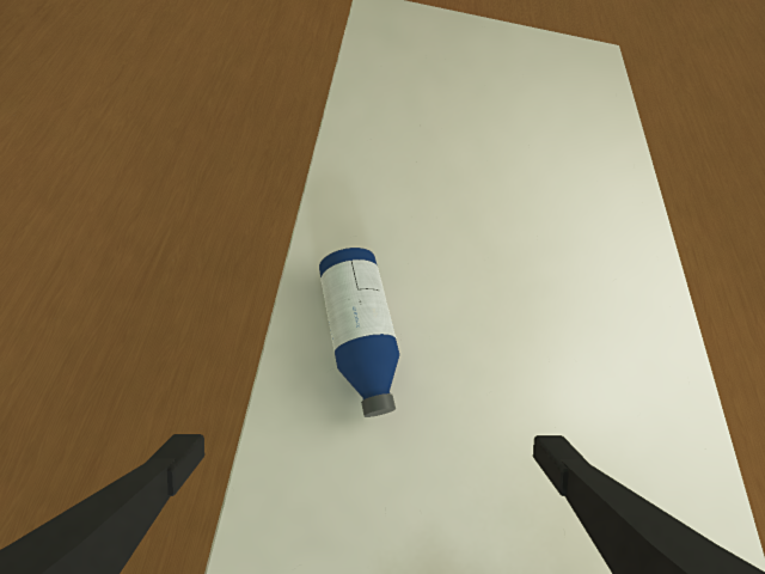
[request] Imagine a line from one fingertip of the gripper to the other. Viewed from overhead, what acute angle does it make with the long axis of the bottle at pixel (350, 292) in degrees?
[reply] 77
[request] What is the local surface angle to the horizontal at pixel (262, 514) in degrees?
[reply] 0
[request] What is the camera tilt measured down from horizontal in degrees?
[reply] 61
